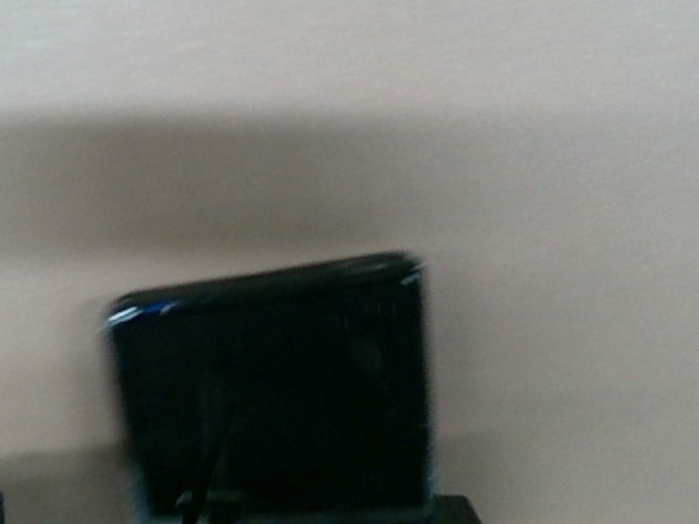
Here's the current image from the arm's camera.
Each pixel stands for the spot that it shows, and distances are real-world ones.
Prompt: Say how far the point at x=452, y=157 is from the point at x=435, y=448.
Response: 3 inches

Prompt: How far away from the viewer does the point at x=614, y=64 sit?
Response: 7 inches

Prompt: Tell me the distance from the viewpoint to the point at x=259, y=275.
Response: 6 inches

Prompt: Could you estimate how far the point at x=452, y=157 is from the camera?
Response: 7 inches

Prompt: Need the farther of the point at x=435, y=448 and the point at x=311, y=52 from the camera.
Response: The point at x=435, y=448

